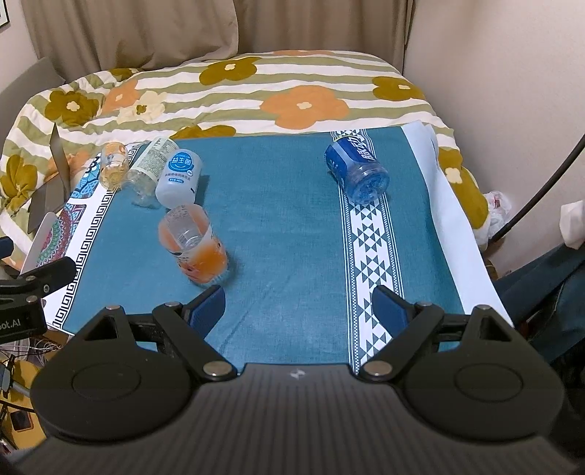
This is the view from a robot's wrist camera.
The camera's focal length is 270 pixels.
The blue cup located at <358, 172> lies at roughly 34.1cm from the camera.
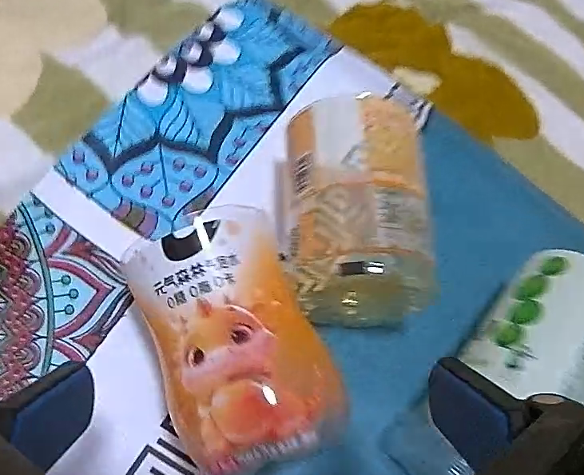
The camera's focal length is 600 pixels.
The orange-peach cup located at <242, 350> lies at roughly 18.2cm from the camera.
